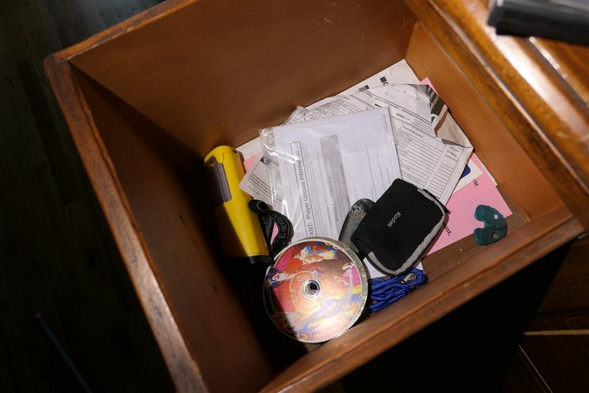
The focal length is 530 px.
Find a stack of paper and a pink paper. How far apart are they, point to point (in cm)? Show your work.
Stack of paper: pixel (369, 157), depth ~ 66.1 cm
Pink paper: pixel (467, 207), depth ~ 65.0 cm
Gap across the image ~ 13.6 cm
Depth gap = 66.1 - 65.0 = 1.1 cm
Straight-line distance = sqrt(gap across the image**2 + depth gap**2) = sqrt(13.6**2 + 1.1**2) = 13.6 cm
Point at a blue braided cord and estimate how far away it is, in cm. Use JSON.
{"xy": [394, 289], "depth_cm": 61.0}
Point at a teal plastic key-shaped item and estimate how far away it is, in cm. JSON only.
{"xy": [490, 226], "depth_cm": 62.9}
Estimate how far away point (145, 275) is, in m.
0.436
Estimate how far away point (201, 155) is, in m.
0.674
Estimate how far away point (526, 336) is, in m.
0.733
